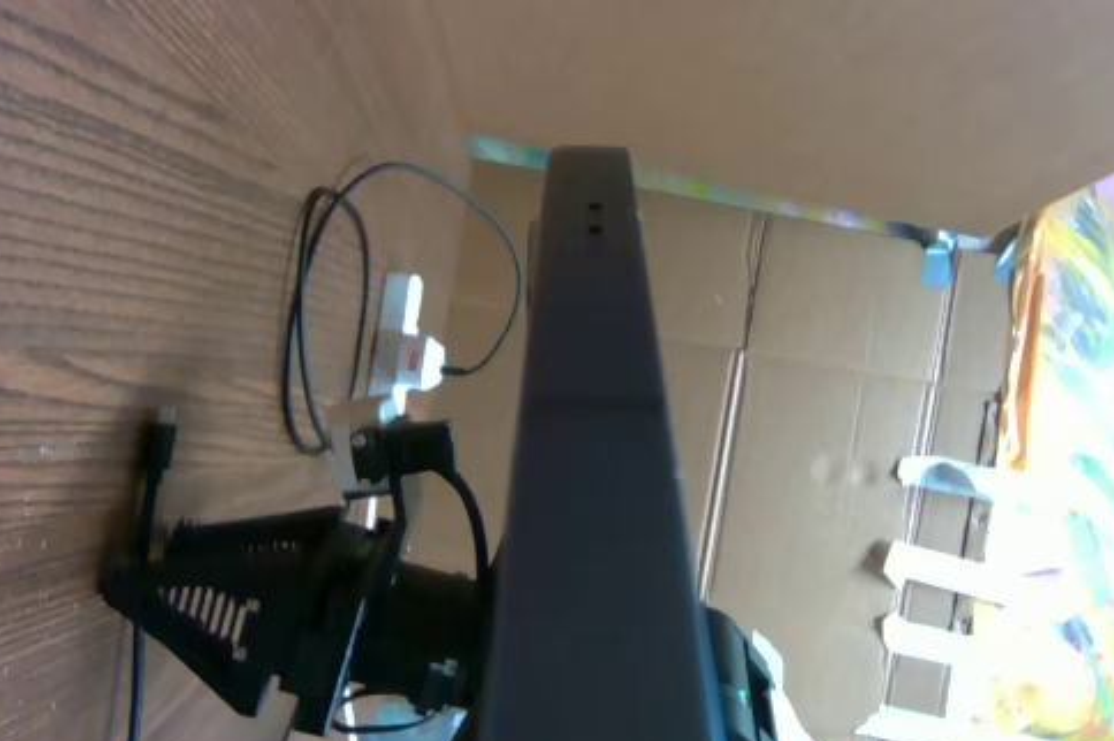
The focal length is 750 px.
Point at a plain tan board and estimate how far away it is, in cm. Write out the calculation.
Location: (848, 311)
Edges: (758, 282), (939, 315)
Size in pixels = √((939 - 758)² + (315 - 282)²) = 184 px
Real size ≈ 28.7 cm
Depth = focal length · real size / size in pixels = 750 · 28.7 / 184 = 117.0 cm
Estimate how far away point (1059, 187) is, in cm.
88.4
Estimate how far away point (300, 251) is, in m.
0.462
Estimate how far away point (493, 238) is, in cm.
111.9
